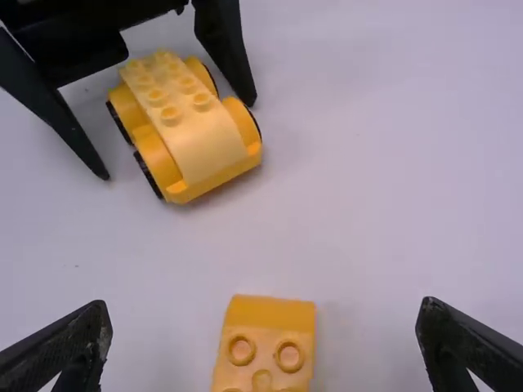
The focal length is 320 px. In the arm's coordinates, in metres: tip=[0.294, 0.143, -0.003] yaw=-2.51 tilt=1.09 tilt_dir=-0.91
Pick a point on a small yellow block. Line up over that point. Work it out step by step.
Small yellow block: pixel (265, 327)
Going straight down, the gripper lands at: (267, 331)
Error right in the image ≈ -0.001 m
Error up in the image ≈ 0.001 m
Image right, in the arm's axes = (cos(yaw), sin(yaw)) = (cos(-2.51), sin(-2.51)) = (-0.807, -0.590)
Image up, in the arm's axes = (-sin(yaw), cos(yaw)) = (0.590, -0.807)
Move = error right × image right + error up × image up = -0.001 × (-0.807, -0.590) + 0.001 × (0.590, -0.807) = (0.001, 0.000) m
New position = tip + move = (0.294, 0.143) + (0.001, 0.000) = (0.295, 0.143) m
Distance to move = √(0.001² + 0.000²) = 0.001 m
Already lined up (within 0.02 m)? 0.001 < 0.02, so yes
